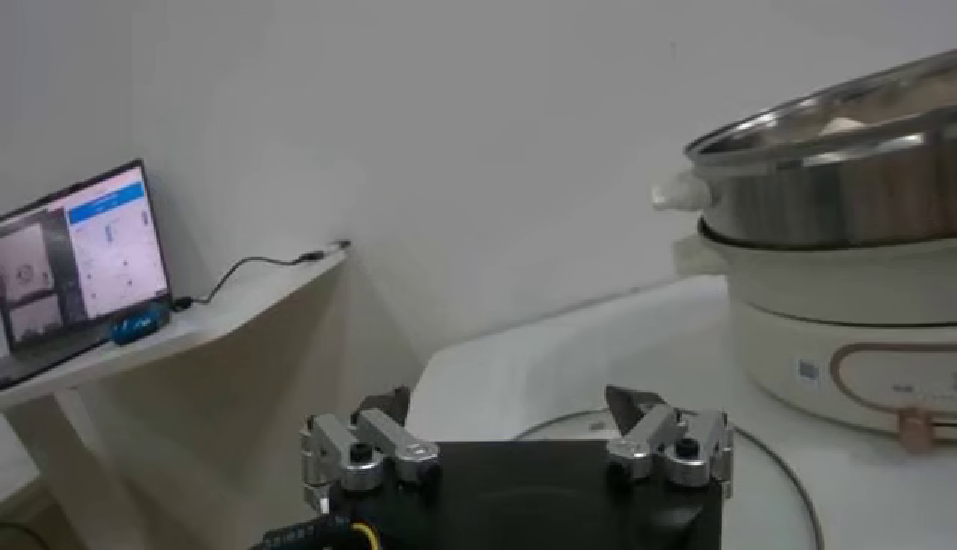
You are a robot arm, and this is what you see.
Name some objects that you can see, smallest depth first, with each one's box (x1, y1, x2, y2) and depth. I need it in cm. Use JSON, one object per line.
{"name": "stainless steel steamer pot", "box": [653, 51, 957, 250], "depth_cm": 27.5}
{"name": "white electric cooker", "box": [652, 51, 957, 451], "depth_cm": 30.2}
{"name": "blue electronic device", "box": [111, 303, 170, 345], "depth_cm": 56.8}
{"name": "laptop", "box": [0, 160, 170, 389], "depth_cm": 81.5}

